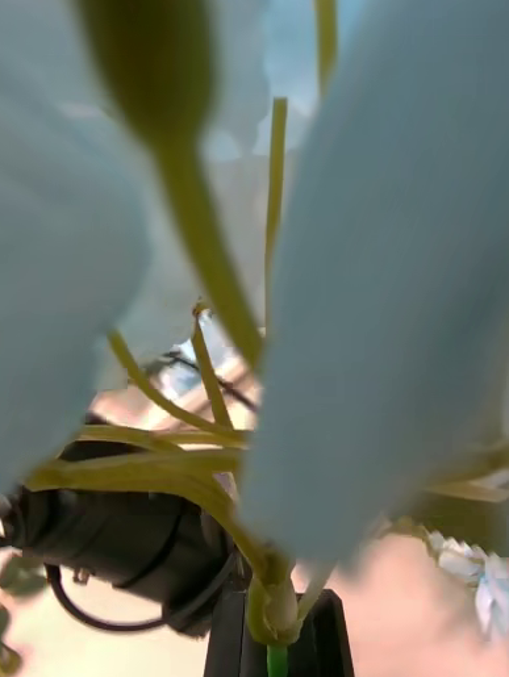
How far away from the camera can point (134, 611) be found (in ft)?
1.80

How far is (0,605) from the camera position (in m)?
0.66

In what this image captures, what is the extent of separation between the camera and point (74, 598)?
0.61 meters

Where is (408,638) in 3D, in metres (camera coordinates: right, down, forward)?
(0.120, 0.234, 0.392)

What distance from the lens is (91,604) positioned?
1.934ft

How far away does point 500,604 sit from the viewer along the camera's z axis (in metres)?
0.38

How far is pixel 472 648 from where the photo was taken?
14.37 inches

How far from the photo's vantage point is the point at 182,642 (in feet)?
1.61

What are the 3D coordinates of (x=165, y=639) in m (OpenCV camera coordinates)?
(-0.088, 0.298, 0.504)

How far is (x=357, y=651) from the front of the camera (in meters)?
0.40

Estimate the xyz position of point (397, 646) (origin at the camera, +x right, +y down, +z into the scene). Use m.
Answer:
(0.112, 0.240, 0.392)

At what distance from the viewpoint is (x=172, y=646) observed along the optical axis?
49.4cm
